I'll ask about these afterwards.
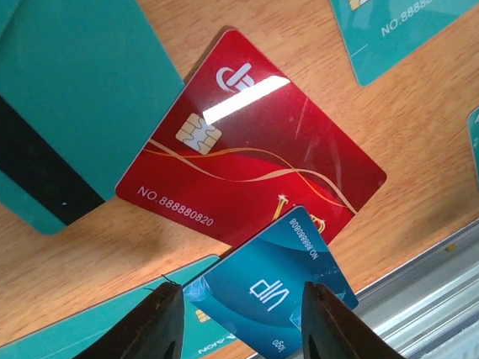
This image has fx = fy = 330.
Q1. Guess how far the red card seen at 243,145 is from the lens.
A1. About 3.8 inches from the camera.

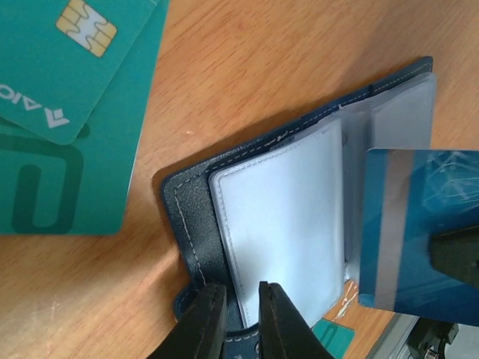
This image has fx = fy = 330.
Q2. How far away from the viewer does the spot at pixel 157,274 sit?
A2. 4.2 inches or so.

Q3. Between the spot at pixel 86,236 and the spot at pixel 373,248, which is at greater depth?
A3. The spot at pixel 373,248, I'd say.

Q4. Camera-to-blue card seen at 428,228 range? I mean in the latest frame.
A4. Its depth is about 5.0 inches.

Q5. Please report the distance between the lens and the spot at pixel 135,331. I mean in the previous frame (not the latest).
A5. That's 2.5 inches.

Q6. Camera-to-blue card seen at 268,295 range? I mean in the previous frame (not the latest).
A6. It's roughly 5.3 inches from the lens.

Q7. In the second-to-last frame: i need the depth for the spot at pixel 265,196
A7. Roughly 4.3 inches.

